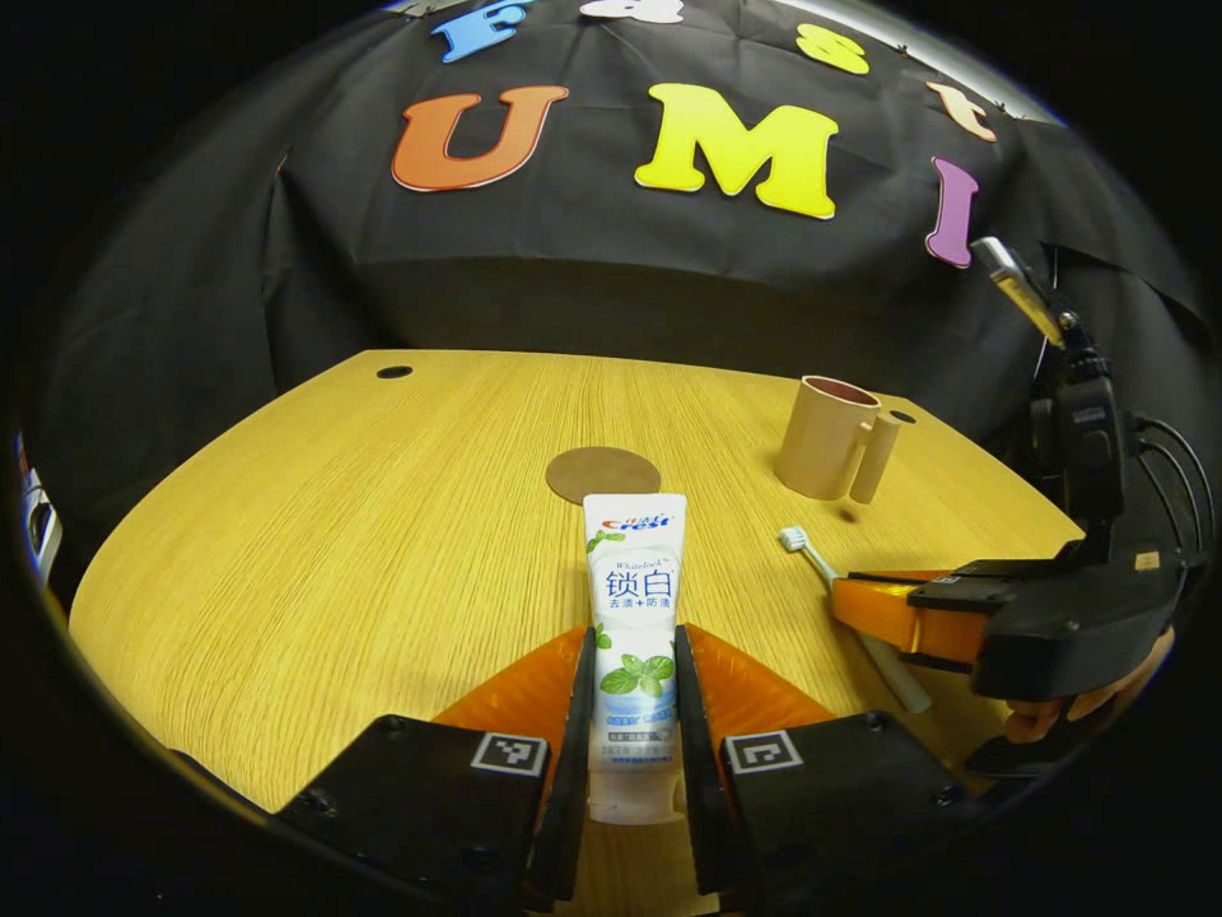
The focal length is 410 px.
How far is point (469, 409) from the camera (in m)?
0.406
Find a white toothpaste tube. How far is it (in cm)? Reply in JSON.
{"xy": [634, 520], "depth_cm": 14.3}
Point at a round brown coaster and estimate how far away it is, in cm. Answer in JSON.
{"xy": [595, 469], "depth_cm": 32.6}
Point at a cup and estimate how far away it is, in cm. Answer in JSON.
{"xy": [838, 434], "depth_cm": 28.3}
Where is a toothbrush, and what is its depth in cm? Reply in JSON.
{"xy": [792, 536], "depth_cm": 25.8}
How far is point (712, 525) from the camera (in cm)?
27.5
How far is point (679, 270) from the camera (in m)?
0.554
